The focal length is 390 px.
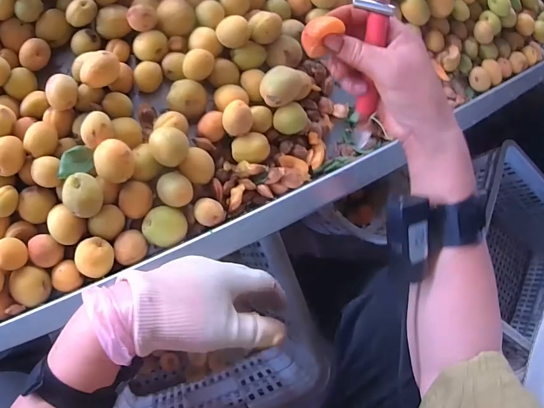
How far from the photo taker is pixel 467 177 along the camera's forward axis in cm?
29.5

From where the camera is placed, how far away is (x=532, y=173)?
78.7 cm

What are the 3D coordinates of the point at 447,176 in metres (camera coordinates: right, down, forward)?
(0.143, -0.021, 0.295)

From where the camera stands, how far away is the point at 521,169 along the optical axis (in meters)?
0.779

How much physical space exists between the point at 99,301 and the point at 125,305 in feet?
0.060

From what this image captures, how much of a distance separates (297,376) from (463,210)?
1.406 ft

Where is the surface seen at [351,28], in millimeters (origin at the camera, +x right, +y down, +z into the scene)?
(71, -143, 300)

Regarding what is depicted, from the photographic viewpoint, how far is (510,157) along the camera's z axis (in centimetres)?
73.7

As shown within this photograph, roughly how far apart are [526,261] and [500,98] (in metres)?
0.808

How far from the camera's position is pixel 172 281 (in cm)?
25.8

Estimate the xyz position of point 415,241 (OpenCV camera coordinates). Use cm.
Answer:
(11.3, 2.8, 29.0)

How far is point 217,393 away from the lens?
63.5cm

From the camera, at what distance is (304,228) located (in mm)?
789

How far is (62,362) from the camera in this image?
22.0cm

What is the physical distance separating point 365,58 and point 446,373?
27.1 centimetres

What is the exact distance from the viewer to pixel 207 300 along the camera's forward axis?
0.856 ft
